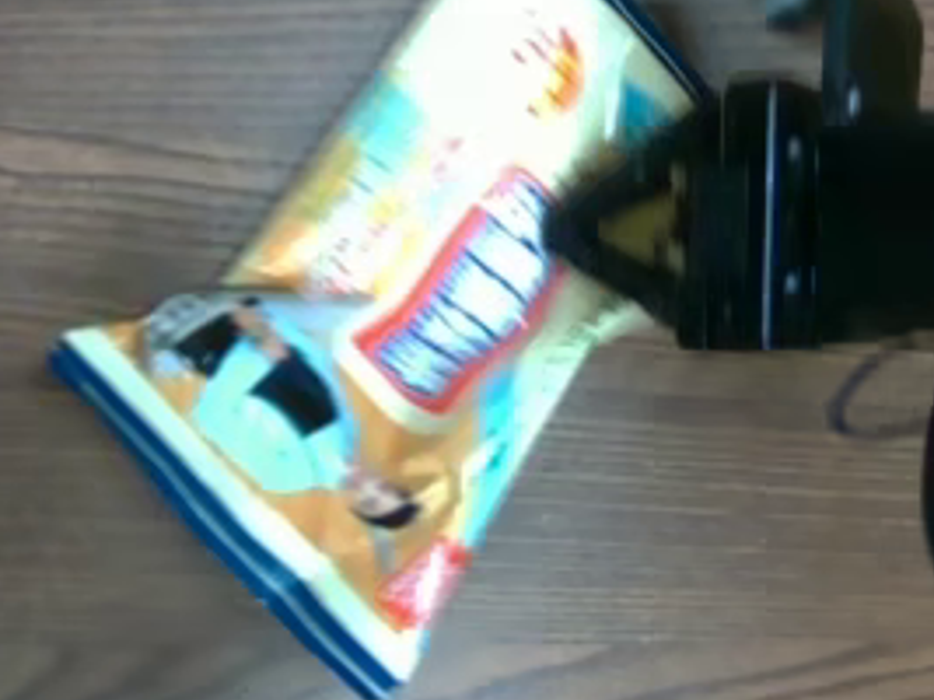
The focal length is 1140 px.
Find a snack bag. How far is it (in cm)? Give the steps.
Position in the image: (327, 397)
Opposite edges: (206, 537), (671, 57)
Apparent span = √((671 - 206)² + (537 - 57)²) = 668 px
True span ≈ 21.6 cm
Distance = focal length × true span / apparent span = 1140 × 21.6 / 668 = 36.9 cm
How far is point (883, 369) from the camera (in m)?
0.423
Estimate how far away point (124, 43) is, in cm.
35.3
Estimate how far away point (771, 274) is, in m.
0.276
